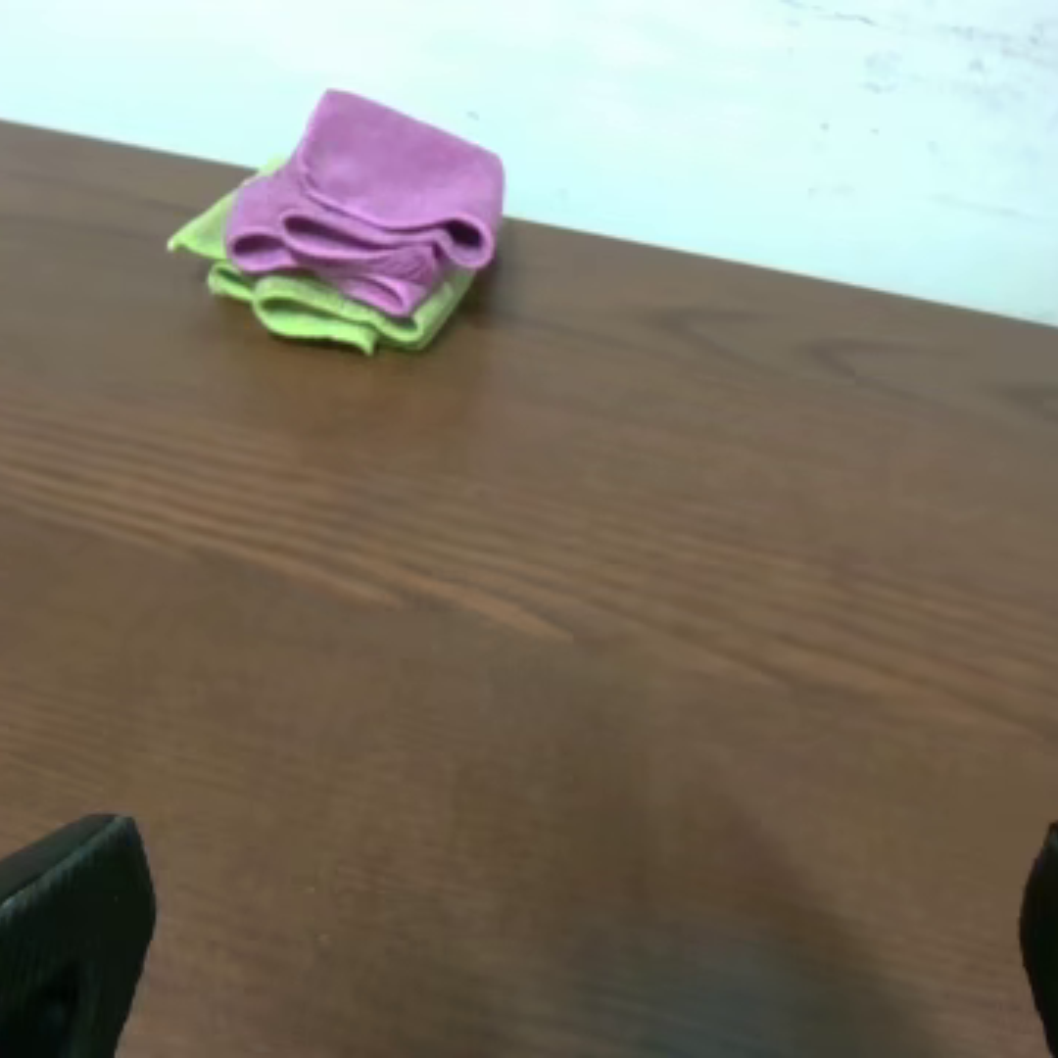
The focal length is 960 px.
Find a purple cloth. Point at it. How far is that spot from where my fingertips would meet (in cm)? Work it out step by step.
Where the fingertips would meet: at (571, 869), depth ≈ 9.5 cm
Purple cloth: at (374, 216), depth ≈ 42.7 cm
Forward = object depth - fingertip depth = 42.7 - 9.5 = 33.2 cm
Right of the fingertips ≈ -9.2 cm
Down from the fingertips ≈ -17.5 cm
Distance = √(forward² + right² + down²) = √(33.2² + (-9.2)² + (-17.5)²) = 38.6 cm
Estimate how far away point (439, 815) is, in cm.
27.0
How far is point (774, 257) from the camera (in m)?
0.61
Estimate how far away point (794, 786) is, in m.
0.29
